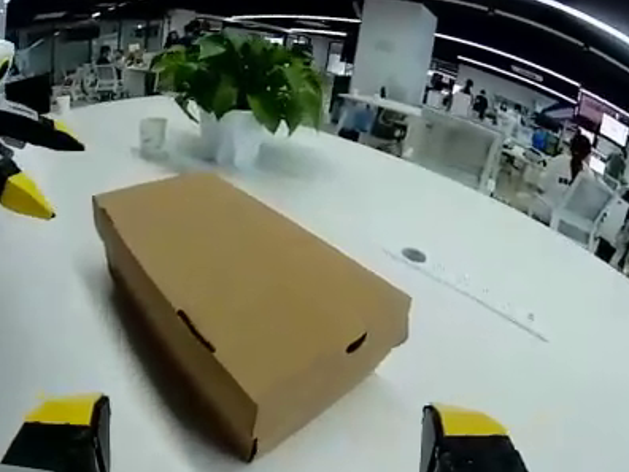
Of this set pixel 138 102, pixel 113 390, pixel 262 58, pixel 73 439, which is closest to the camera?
pixel 73 439

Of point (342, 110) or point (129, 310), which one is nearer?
point (129, 310)

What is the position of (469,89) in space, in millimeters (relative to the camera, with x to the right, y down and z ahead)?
(3126, -2833, 5660)

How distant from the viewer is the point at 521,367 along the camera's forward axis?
1.069 ft

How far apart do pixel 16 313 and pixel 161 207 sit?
0.20 m

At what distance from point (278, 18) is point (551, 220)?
18.846 feet

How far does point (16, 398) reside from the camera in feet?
0.55

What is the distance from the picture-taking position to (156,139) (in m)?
0.70

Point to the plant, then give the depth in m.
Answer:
(240, 94), 0.600 m

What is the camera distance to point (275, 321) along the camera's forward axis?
19.7 cm

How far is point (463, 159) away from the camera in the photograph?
1736mm

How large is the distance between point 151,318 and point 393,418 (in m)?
0.22

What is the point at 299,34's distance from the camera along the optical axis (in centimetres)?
551.0

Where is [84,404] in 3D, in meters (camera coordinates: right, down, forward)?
(-0.071, 0.054, 0.078)

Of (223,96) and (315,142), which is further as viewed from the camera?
(315,142)

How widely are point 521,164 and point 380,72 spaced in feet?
10.96

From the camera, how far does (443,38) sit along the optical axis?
5459 millimetres

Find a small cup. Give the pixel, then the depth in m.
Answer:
(153,137), 0.691 m

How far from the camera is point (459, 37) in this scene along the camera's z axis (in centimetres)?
512.1
